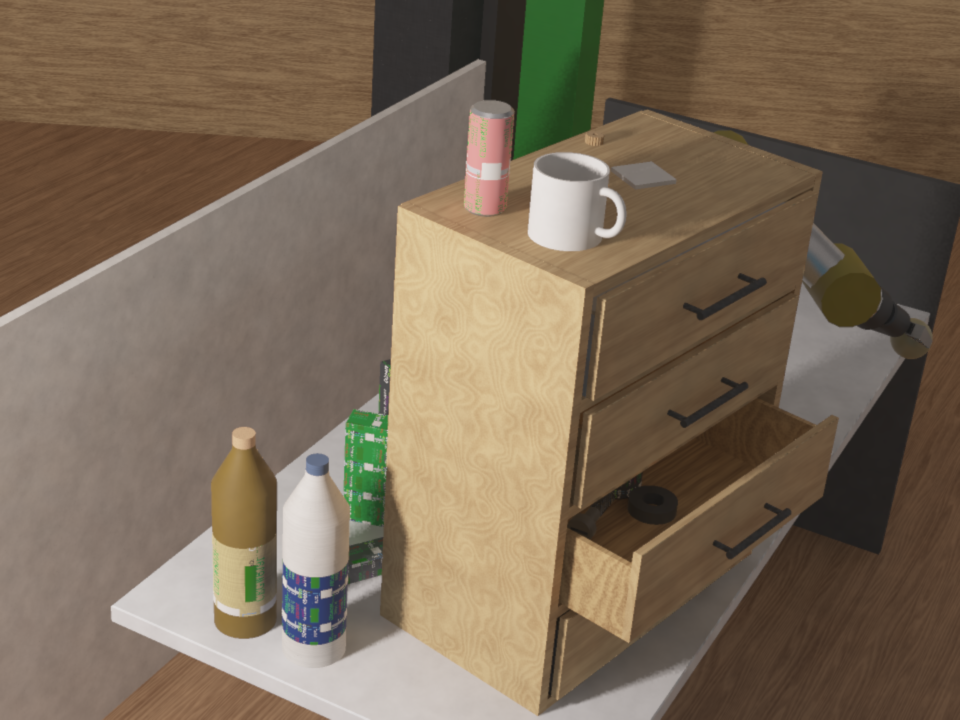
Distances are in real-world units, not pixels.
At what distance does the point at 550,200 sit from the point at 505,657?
0.640 m

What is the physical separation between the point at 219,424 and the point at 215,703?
51.9 centimetres

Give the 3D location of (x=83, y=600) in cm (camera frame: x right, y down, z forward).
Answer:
(-68.3, 41.4, 275.7)

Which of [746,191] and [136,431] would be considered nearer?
[746,191]

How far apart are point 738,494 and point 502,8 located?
2551 millimetres

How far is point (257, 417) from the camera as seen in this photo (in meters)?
3.098

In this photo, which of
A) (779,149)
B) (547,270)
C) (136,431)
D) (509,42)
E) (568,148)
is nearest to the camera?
(547,270)

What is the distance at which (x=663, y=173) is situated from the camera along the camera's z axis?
2.105 m

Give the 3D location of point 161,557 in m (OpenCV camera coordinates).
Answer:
(-0.585, 0.363, 2.939)

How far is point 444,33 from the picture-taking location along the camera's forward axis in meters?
4.233

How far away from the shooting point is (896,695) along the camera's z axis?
10.253ft

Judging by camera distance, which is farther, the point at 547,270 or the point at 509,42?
the point at 509,42

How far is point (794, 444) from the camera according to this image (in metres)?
2.178

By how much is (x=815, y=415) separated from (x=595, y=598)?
38.37 inches

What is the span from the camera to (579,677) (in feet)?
7.061

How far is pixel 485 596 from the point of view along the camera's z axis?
2.115 metres

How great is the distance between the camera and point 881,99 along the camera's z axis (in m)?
5.291
